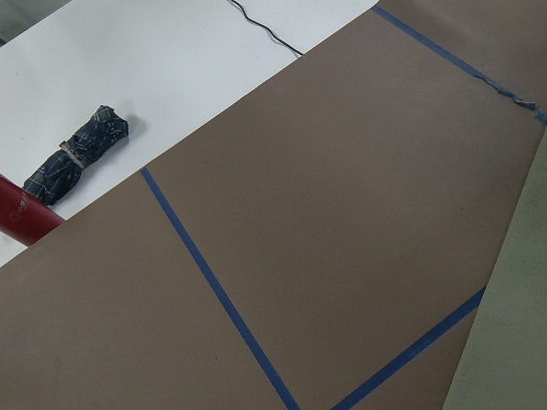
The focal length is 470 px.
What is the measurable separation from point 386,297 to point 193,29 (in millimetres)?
695

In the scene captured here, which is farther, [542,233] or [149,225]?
[149,225]

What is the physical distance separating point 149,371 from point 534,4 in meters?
0.64

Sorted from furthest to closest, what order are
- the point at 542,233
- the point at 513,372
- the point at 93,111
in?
the point at 93,111 > the point at 542,233 > the point at 513,372

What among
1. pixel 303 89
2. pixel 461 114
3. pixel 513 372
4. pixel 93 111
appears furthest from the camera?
pixel 93 111

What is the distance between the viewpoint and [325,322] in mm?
464

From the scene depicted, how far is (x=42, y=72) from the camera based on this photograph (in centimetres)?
99.4

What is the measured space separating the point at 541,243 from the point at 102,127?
659mm

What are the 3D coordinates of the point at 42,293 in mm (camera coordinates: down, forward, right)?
(108, 578, -283)

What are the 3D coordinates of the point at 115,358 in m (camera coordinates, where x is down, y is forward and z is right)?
(0.167, 0.508, -0.171)

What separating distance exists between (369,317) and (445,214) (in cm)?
13.6

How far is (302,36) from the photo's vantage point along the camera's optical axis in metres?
0.83

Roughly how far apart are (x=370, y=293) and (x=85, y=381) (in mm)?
319

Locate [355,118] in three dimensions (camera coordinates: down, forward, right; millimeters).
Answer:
(-107, 580, 102)

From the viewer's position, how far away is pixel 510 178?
485mm

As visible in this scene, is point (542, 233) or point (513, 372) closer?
point (513, 372)

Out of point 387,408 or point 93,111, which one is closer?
point 387,408

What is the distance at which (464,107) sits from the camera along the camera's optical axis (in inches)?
21.42

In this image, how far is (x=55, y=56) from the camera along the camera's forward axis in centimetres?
101.0

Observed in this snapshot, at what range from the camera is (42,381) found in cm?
51.8

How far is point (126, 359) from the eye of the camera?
503mm

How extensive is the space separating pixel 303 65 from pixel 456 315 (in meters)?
0.39

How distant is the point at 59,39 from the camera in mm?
1040
